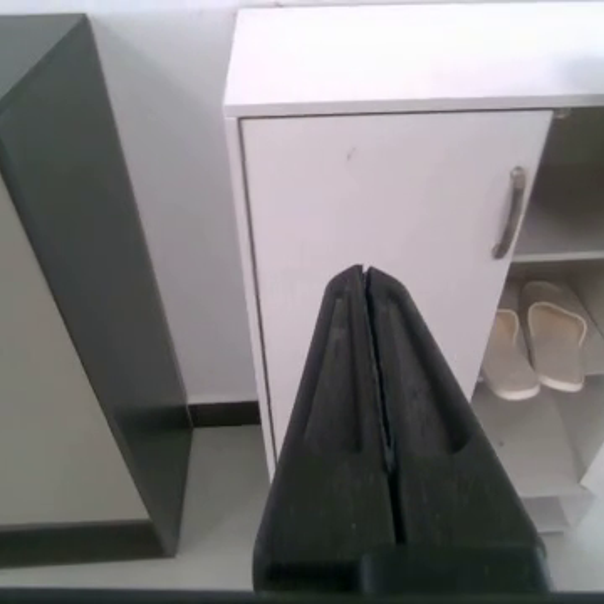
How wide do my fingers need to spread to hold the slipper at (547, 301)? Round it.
8 cm.
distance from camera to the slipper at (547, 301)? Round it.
82 cm.
